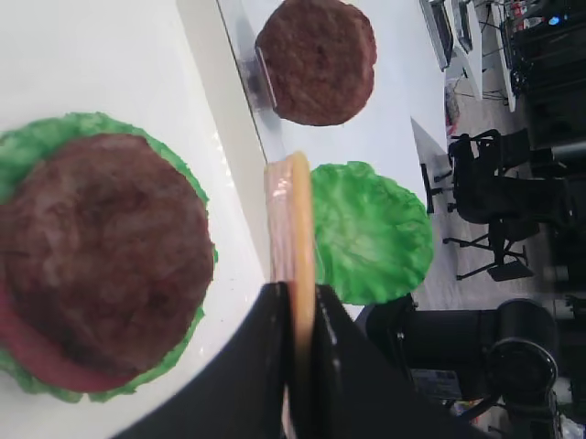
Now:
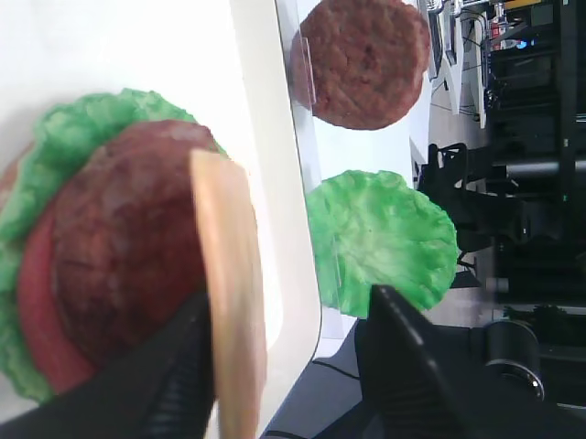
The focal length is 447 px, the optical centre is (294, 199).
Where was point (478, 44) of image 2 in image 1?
[497, 27]
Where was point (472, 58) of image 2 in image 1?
[492, 42]
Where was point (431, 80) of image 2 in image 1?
[443, 69]
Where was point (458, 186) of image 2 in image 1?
[496, 174]
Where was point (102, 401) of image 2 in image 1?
on the gripper
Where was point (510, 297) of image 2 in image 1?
[571, 285]
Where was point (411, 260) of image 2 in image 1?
[391, 243]
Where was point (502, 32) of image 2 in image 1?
[523, 11]
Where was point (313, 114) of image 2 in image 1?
[281, 117]
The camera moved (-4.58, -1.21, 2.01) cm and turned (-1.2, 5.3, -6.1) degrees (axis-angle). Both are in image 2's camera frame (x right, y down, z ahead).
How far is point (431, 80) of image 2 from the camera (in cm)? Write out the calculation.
In image 1: (443, 69)
Lens distortion: small
Without the rotation = (443, 69) rotated by (1.2, -5.3, 6.1) degrees = (412, 77)
Shift in x = 412 − 431 = -19 px
Pixels from centre = 412 − 294 = 118 px
Depth = (focal length × move right − pixels from centre × move ahead) / shift = (447 × (-4.58) − 118 × 2.01) / (-19) = (-2047.26 − 237.18) / (-19) = -2284.44 / (-19) = 120.2 cm
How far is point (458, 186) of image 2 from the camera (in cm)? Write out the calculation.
In image 1: (496, 174)
Lens distortion: small
Without the rotation = (496, 174) rotated by (1.2, -5.3, 6.1) degrees = (450, 184)
Shift in x = 450 − 458 = -8 px, too small to triangulate
Depth by eye ≈ 306.7 cm
